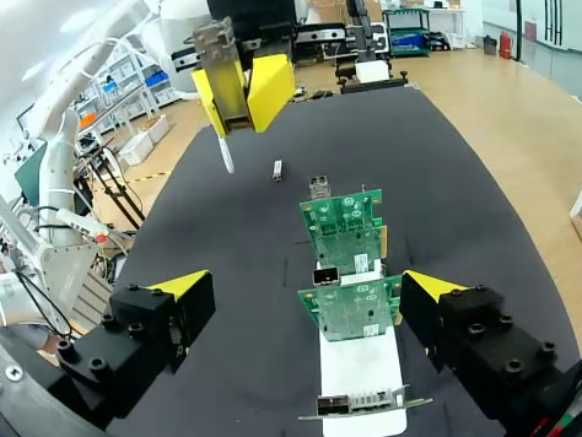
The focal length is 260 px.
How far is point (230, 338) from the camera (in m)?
0.26
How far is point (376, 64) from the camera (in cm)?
211.6
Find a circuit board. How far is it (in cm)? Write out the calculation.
Pixel: (345, 230)
Edges: (311, 240), (382, 229)
Apparent span = √((382 − 311)² + (240 − 229)²) = 72 px
True span ≈ 6.4 cm
Depth = focal length × true span / apparent span = 260 × 6.4 / 72 = 23.1 cm
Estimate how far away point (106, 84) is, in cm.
235.4
